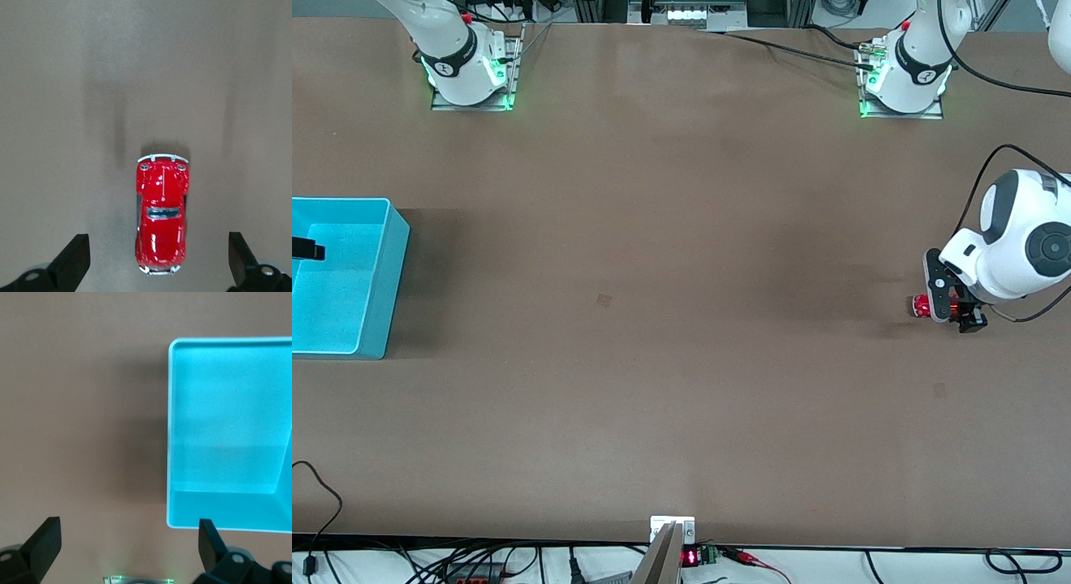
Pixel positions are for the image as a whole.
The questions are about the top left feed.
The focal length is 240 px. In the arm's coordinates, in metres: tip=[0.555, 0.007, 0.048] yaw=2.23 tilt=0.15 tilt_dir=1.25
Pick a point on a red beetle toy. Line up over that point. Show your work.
Red beetle toy: at (161, 213)
Where the gripper would land: (159, 217)
Error right in the image ≈ 0.002 m
Error up in the image ≈ 0.004 m
Image right, in the arm's axes = (cos(yaw), sin(yaw)) = (cos(2.23), sin(2.23)) = (-0.612, 0.790)
Image up, in the arm's axes = (-sin(yaw), cos(yaw)) = (-0.790, -0.612)
Move = error right * image right + error up * image up = 0.002 * (-0.612, 0.790) + 0.004 * (-0.790, -0.612) = (-0.004, -0.001) m
New position = tip + move = (0.555, 0.007) + (-0.004, -0.001) = (0.551, 0.006) m
Length of the move = sqrt((-0.004)^2 + (-0.001)^2) = 0.004 m
Lined up before the move (within 0.02 m)? 0.004 < 0.02, so yes
